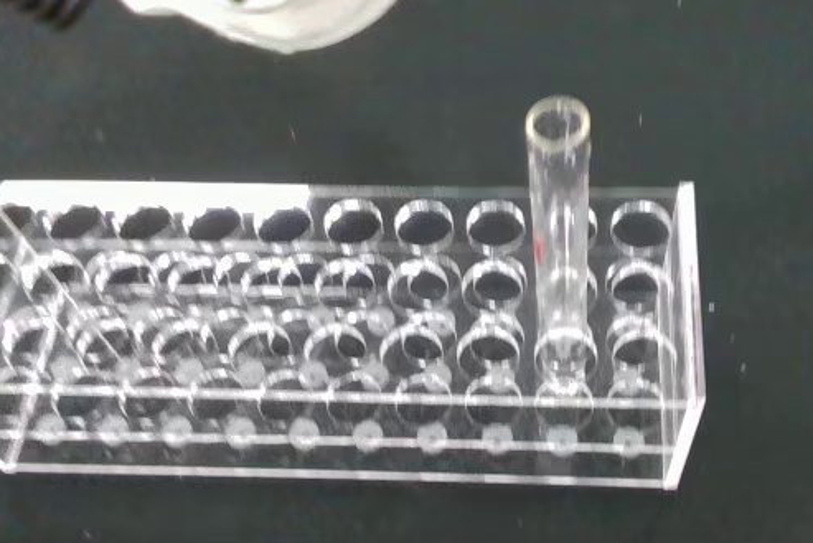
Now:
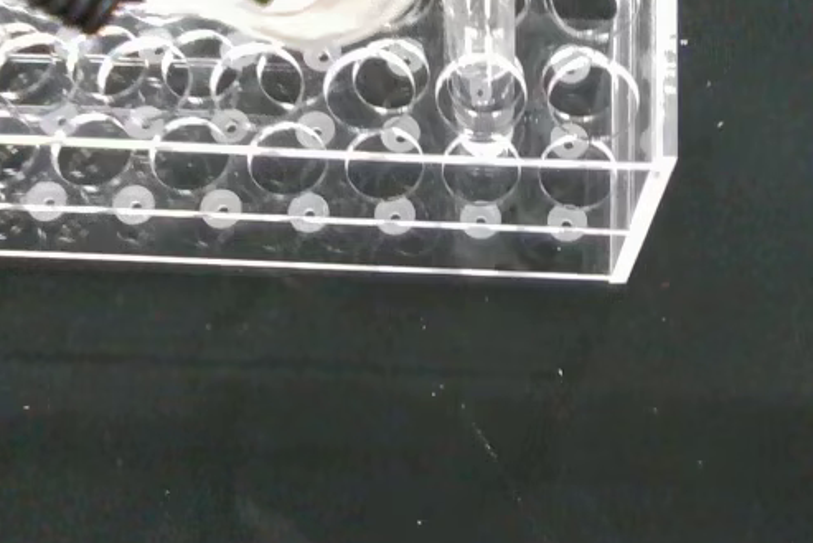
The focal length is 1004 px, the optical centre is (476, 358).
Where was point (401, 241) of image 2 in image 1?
[502, 458]
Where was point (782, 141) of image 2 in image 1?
[792, 378]
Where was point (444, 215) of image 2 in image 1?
[534, 436]
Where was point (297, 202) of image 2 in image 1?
[423, 428]
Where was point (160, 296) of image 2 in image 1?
[322, 501]
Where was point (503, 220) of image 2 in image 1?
[580, 439]
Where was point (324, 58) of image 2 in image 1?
[448, 329]
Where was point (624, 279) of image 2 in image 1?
[674, 485]
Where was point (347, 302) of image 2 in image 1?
[461, 504]
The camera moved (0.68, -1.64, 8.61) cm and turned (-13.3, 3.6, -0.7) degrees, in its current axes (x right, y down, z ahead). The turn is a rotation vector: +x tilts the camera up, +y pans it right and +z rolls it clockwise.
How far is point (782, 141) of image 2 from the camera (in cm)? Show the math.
Match in image 1: (792, 378)
Lens distortion: small
With the camera's turn undone = (792, 378) rotated by (13.3, -3.6, 0.7) degrees = (731, 147)
Shift in x = 731 - 782 = -51 px
Pixels from centre = 731 - 476 = 255 px
Depth = (focal length * move right - pixels from centre * move ahead) / shift = (1004 * 0.68 - 255 * 8.61) / (-51) = (682.72 - 2195.55) / (-51) = -1512.83 / (-51) = 29.7 cm
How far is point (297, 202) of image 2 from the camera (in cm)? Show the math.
Match in image 1: (423, 428)
Lens distortion: small
With the camera's turn undone = (423, 428) rotated by (13.3, -3.6, 0.7) degrees = (359, 192)
Shift in x = 359 - 297 = 62 px
Pixels from centre = 359 - 476 = -117 px
Depth = (focal length * move right - pixels from centre * move ahead) / shift = (1004 * 0.68 - (-117) * 8.61) / 62 = (682.72 - (-1007.37)) / 62 = 1690.09 / 62 = 27.3 cm
